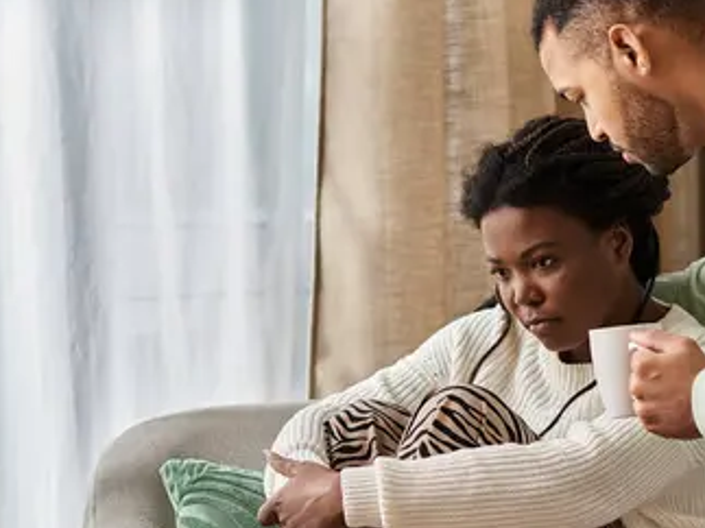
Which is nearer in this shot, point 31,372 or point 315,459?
point 315,459

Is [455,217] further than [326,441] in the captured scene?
Yes

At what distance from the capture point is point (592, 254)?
82.9 inches

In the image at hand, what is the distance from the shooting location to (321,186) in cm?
269

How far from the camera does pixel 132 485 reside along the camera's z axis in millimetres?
2286

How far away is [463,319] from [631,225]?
274mm

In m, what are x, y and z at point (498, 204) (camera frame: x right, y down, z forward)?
(0.18, -0.07, 2.13)

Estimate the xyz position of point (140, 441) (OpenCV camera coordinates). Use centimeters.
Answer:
(-28, 23, 233)

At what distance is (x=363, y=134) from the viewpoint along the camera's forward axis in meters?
2.67

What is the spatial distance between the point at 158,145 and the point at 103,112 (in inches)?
3.9

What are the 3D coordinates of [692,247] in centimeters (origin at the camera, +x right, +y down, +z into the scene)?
(58, -3, 297)

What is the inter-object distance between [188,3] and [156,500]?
2.47 ft

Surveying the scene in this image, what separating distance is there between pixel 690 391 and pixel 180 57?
1.17m

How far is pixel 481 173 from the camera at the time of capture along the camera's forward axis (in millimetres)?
2168

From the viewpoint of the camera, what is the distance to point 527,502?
192cm

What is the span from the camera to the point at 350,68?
2.67m

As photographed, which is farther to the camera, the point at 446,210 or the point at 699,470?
the point at 446,210

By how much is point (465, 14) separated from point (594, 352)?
1.05 m

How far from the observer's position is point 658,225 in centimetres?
292

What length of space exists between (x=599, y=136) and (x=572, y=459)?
1.38 feet

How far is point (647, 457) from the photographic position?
1.98 m
